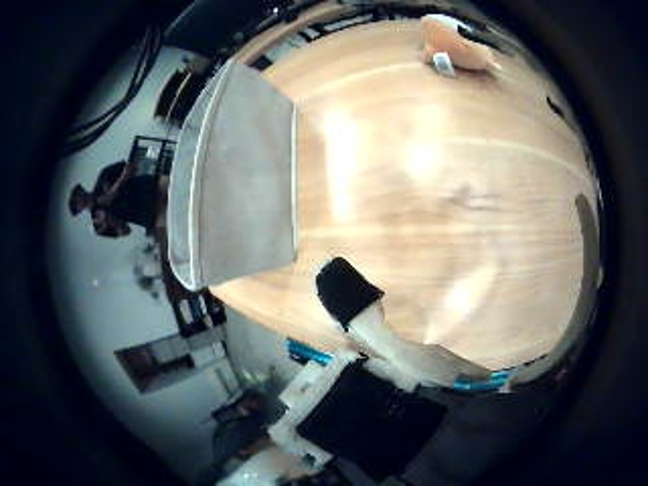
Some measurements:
I'd like the distance from the camera to pixel (302, 318).
=> 256 mm
How much is the distance from pixel (211, 298) to pixel (438, 290)?
=> 2791 mm
How far away does pixel (422, 130) sit from the point where this was shot?
=> 143 mm
Between pixel (345, 201) and pixel (211, 298), which is further from where the shot was taken?
=> pixel (211, 298)
From pixel (422, 130), how far is pixel (345, 201)?
=> 141 mm
Okay, pixel (438, 290) versus pixel (235, 355): which one's closer to the camera?
=> pixel (438, 290)
For this image, is pixel (231, 312) less than 800 mm away from the camera?
=> no
Distance between pixel (235, 355) and pixel (231, 312) please
=> 1096 mm
